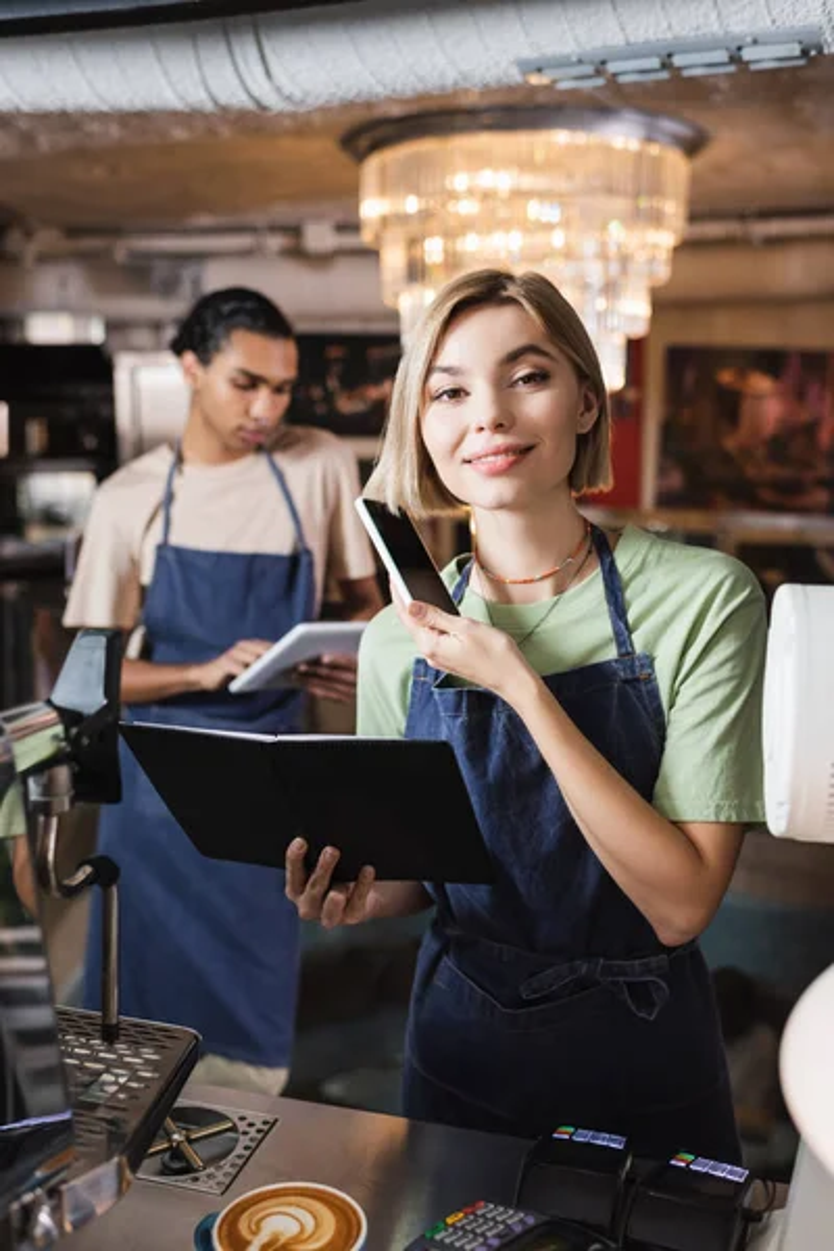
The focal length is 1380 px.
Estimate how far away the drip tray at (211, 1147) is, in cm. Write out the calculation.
Endpoints: (137, 1177), (276, 1117)
Physical size ≈ 16.1 cm
Size in the image = √((276 − 137)² + (1177 − 1117)²) = 151 px
Depth = focal length × physical size ÷ size in the image = 1380 × 16.1 ÷ 151 = 147.1 cm
